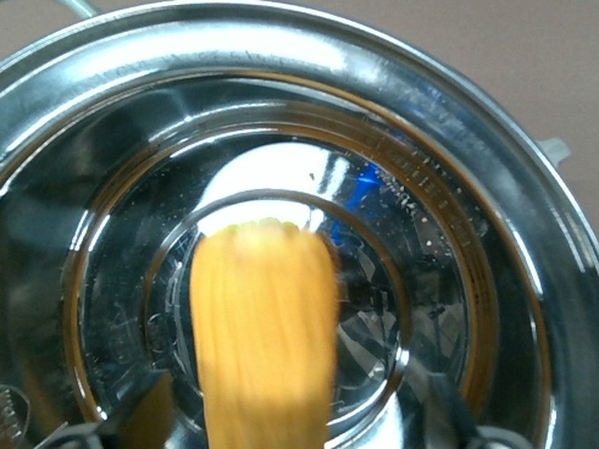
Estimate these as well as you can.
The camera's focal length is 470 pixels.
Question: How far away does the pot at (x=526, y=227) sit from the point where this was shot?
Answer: 13.4cm

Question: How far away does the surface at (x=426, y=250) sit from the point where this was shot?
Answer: 19.2cm

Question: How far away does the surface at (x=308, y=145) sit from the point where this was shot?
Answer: 18.9cm

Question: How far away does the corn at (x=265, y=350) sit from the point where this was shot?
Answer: 16.8cm

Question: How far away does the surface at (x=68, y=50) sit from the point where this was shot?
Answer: 14.2cm

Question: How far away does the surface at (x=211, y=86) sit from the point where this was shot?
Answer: 15.8cm

